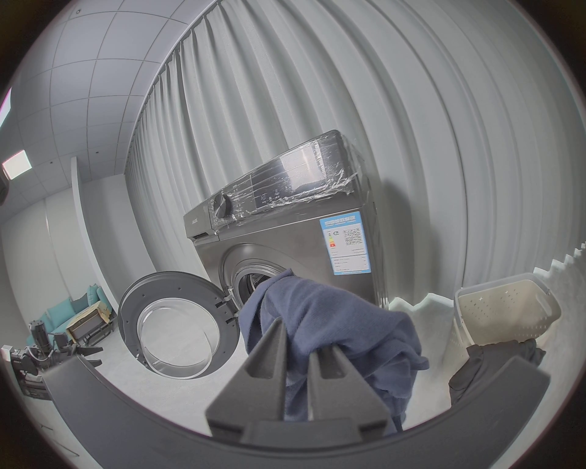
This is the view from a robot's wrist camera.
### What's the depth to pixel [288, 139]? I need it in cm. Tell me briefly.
In this image, the depth of pixel [288, 139] is roughly 79.6cm.

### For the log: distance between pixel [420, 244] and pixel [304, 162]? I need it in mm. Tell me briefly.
The direct distance between pixel [420, 244] and pixel [304, 162] works out to 730mm.

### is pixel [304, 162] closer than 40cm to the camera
Yes

